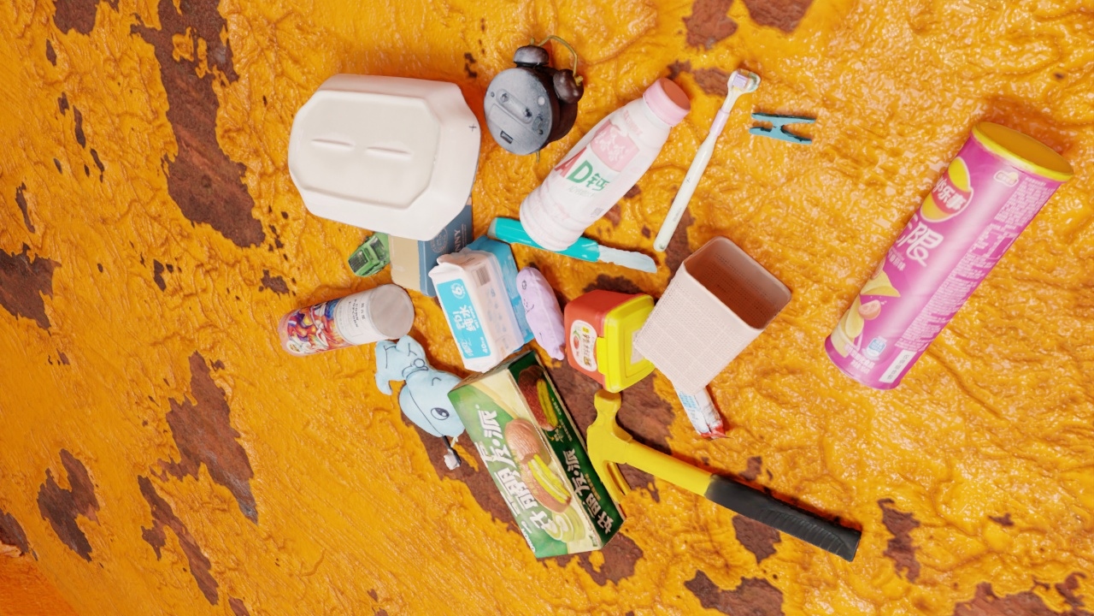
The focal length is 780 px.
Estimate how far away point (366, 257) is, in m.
0.973
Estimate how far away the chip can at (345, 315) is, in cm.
105.3
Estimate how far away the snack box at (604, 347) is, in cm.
80.4
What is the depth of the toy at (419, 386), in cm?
102.0
